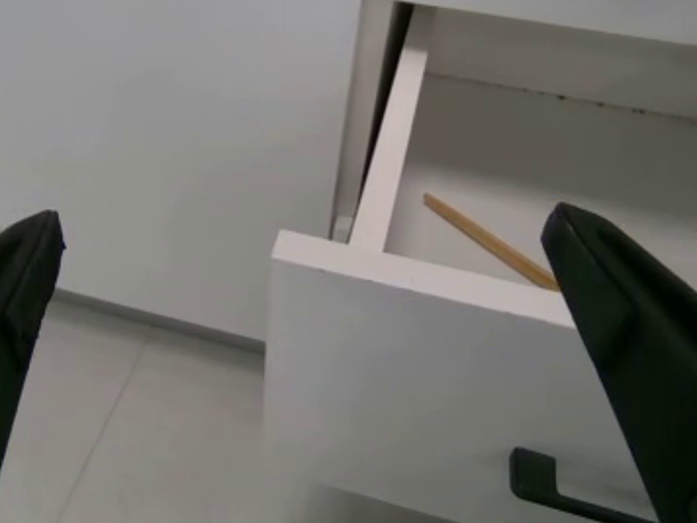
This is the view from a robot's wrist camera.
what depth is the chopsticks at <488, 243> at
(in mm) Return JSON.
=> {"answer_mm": 525}
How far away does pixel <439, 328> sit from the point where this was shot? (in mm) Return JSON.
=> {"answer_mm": 288}
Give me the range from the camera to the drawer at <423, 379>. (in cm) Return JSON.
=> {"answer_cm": 31.8}
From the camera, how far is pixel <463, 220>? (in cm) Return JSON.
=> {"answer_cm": 53.6}
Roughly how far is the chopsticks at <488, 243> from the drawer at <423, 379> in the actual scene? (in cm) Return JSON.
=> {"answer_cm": 23.1}
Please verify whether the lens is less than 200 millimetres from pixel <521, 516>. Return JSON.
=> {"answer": false}
